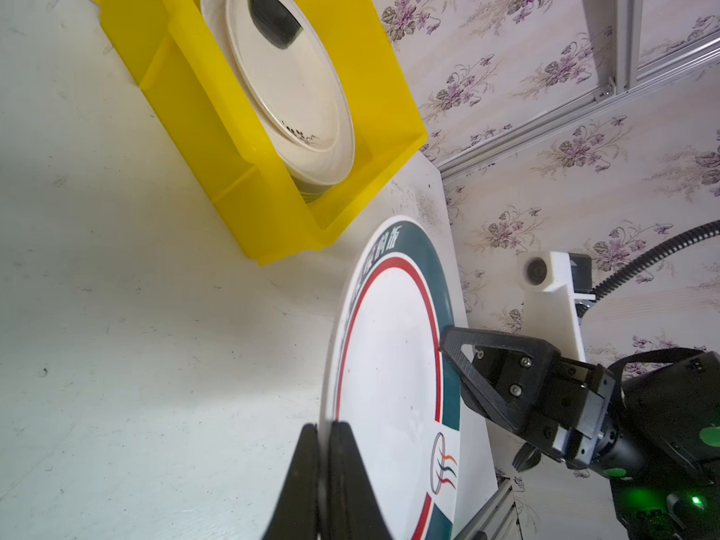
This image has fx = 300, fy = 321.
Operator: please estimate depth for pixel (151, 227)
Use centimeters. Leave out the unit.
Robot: 22
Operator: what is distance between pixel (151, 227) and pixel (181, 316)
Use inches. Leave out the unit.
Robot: 3
